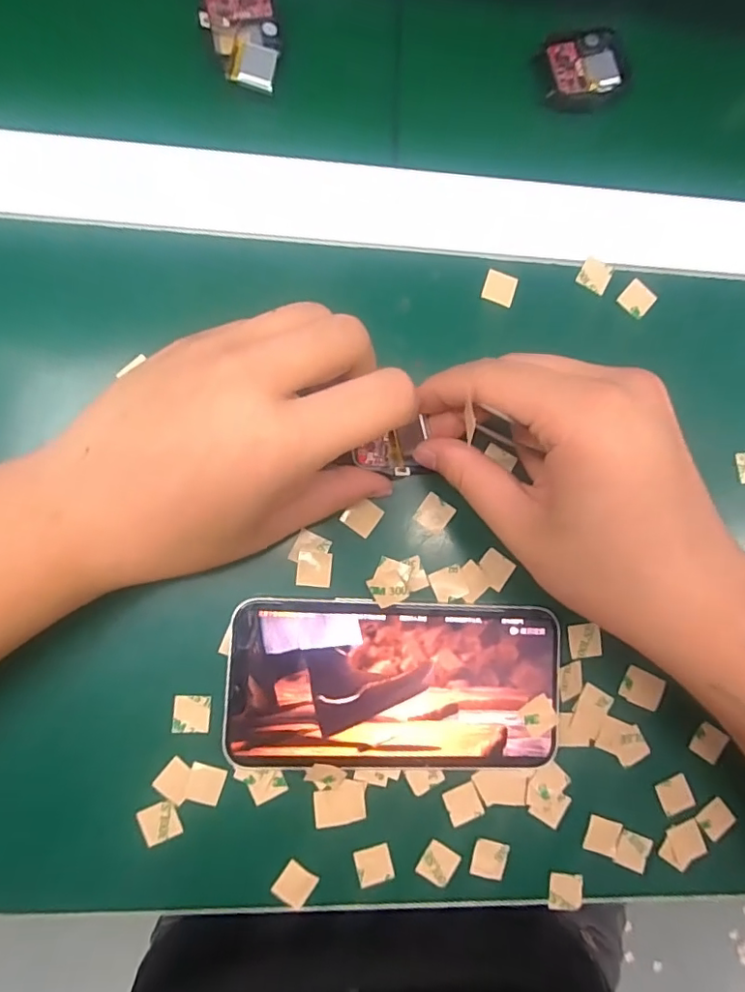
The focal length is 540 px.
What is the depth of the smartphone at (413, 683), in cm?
23.9
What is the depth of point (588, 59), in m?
0.27
